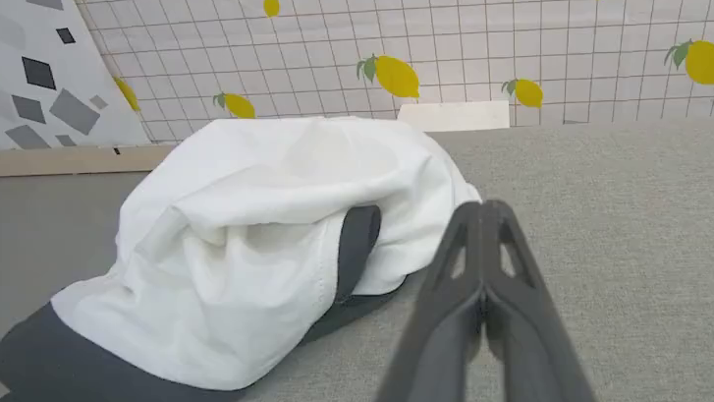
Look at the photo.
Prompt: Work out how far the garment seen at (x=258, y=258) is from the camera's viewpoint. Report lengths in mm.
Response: It's 260mm away.

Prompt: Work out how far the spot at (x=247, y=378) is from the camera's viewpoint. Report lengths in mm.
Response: It's 271mm away.

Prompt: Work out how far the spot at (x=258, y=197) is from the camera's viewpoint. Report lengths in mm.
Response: It's 259mm away.

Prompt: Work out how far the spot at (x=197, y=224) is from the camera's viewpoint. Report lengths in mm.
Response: It's 264mm away.

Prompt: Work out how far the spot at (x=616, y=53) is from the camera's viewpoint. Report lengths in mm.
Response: It's 818mm away.

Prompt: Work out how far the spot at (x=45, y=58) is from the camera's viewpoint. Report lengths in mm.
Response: It's 1107mm away.

